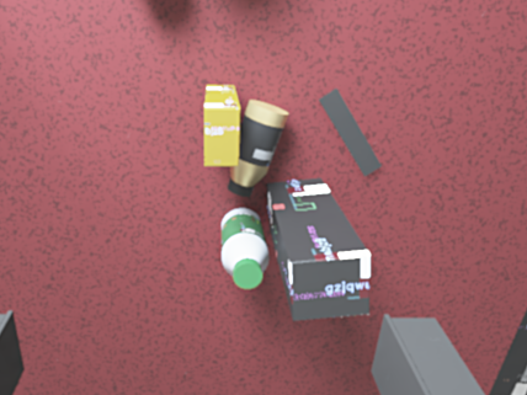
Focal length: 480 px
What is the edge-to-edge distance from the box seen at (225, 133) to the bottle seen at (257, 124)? 0.004 meters.
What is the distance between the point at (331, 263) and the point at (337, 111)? 0.221 meters.
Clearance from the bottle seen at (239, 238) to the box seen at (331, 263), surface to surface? 0.009 meters.
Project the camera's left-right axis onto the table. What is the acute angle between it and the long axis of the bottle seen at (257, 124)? 70 deg.
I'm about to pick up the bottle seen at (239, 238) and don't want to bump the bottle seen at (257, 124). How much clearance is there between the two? 0.028 meters.
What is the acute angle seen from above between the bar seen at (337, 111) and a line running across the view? 58 deg.
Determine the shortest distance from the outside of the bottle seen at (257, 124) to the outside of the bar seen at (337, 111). 0.041 meters.
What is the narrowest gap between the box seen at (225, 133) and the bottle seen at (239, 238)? 0.100 meters.
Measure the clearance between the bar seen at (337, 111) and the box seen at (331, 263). 0.044 meters.
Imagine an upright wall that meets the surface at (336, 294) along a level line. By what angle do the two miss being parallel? 90 deg.
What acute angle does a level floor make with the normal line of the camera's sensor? 68 deg.
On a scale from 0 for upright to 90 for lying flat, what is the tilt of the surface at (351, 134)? 90 deg.
